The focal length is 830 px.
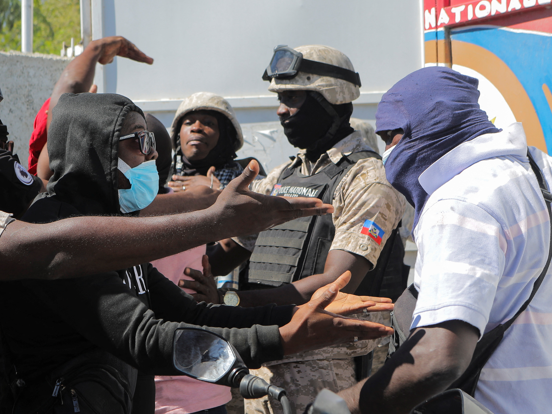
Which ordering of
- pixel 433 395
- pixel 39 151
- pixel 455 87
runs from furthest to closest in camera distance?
pixel 39 151 > pixel 455 87 > pixel 433 395

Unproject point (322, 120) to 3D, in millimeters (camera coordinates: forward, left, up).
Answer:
(3898, -213, 403)

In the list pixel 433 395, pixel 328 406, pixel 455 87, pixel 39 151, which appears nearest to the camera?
pixel 328 406

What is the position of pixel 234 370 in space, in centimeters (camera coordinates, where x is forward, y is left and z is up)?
(190, 10, -37)

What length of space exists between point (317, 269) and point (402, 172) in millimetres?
1415

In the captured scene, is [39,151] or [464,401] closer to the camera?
[464,401]

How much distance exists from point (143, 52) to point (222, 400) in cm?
345

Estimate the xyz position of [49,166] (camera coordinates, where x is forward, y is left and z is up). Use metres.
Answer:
(2.58, 0.72, 0.13)

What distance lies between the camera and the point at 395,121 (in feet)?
7.37

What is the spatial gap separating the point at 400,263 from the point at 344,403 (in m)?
2.62

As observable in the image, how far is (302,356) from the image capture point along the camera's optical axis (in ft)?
10.9

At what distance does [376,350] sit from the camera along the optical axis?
3.88 m

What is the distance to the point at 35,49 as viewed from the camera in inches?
807

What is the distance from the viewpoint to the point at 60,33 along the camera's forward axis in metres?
24.0

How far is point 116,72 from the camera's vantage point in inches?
232

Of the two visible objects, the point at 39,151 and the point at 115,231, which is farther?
the point at 39,151

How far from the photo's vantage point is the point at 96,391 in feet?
6.79

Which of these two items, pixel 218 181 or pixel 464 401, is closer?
pixel 464 401

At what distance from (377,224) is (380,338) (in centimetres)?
132

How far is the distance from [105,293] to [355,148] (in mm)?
1989

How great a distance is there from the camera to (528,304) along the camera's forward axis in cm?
204

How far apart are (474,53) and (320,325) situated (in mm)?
2370

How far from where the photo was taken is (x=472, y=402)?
1.57 metres
